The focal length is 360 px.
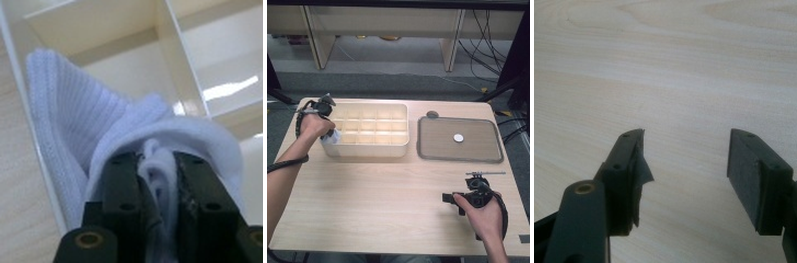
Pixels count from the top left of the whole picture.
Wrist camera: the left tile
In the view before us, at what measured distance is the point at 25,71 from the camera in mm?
102

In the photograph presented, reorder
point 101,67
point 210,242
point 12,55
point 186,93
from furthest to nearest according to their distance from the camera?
point 101,67 > point 186,93 > point 12,55 > point 210,242

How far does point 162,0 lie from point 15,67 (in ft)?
0.28

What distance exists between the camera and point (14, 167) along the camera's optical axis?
0.19m

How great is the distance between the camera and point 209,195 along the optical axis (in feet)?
0.26

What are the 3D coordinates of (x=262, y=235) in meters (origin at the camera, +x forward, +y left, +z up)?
(0.072, -0.027, -0.021)

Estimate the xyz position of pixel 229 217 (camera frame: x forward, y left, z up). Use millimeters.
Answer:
(74, -20, -18)

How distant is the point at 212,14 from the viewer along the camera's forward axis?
0.646 ft

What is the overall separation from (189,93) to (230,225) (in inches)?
4.01

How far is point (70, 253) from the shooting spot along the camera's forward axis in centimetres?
6.5

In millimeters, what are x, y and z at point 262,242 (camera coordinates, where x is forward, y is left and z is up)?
(70, -26, -22)

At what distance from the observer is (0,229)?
186mm

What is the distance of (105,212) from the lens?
0.07m

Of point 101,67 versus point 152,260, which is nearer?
point 152,260

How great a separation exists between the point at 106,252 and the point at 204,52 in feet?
0.49

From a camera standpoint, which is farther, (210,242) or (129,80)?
(129,80)

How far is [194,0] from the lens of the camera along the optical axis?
187 millimetres

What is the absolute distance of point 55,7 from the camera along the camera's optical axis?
152 millimetres

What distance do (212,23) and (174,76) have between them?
37 millimetres

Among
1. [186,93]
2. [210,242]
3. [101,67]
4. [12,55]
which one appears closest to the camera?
[210,242]

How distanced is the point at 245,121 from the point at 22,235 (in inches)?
5.14

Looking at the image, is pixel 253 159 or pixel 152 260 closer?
pixel 152 260

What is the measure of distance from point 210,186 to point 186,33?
130mm
